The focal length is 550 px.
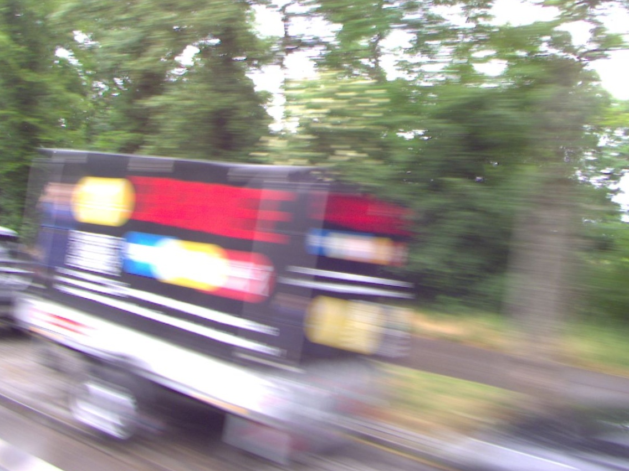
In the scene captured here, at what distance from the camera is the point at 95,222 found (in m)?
4.75

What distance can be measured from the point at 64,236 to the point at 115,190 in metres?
0.78

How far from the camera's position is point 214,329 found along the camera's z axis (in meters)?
3.86

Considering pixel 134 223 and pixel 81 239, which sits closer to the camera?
pixel 134 223

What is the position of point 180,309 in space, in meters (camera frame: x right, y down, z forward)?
(-0.99, 0.54, 4.09)

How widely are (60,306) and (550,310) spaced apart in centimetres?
472

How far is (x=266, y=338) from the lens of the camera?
350 centimetres

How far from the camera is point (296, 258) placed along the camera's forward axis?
3.57 metres

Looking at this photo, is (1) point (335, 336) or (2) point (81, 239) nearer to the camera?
(1) point (335, 336)

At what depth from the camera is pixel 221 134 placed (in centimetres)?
1566

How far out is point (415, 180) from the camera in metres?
14.3

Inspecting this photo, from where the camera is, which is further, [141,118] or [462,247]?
[141,118]

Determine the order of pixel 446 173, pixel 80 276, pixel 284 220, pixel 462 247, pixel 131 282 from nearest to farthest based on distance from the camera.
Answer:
pixel 284 220, pixel 131 282, pixel 80 276, pixel 462 247, pixel 446 173

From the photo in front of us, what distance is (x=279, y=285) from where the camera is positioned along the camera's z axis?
3.55 metres

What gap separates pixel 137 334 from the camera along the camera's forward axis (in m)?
4.31

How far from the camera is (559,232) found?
5455 millimetres

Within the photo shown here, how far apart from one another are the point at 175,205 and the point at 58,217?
1.53 m

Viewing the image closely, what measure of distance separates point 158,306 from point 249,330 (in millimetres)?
955

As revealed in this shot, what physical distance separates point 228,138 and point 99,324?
11.7 metres

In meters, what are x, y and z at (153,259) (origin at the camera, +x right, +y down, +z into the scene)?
(-1.25, 0.18, 4.31)

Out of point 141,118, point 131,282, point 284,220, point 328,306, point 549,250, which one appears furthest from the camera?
point 141,118

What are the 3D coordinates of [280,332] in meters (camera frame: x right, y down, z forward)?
(-0.22, 0.60, 3.48)

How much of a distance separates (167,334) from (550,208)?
389cm
